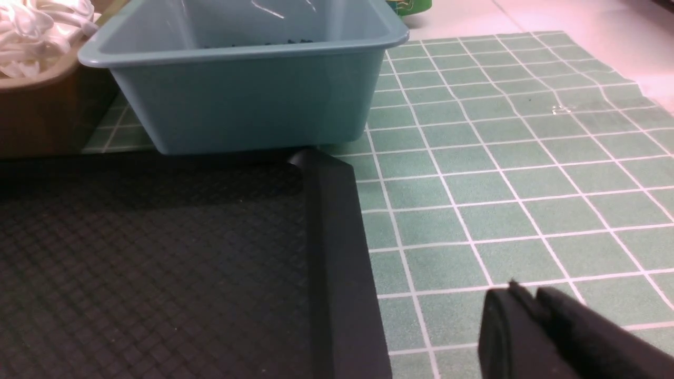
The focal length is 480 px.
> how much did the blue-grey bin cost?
can't tell from the photo
> From where this photo was taken, how far away is the table at <500, 173>, in cm?
~38.7 centimetres
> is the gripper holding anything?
it doesn't look like it's holding anything, though only a dark bit of it shows at the bottom right.
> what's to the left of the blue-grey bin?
a brown container with whitish stuff in it
> how about the tray at <158, 252>, is it farther than 40 centimetres from the camera
no
> depth of the point at <379, 109>
I need it in cm.
~48.1 centimetres
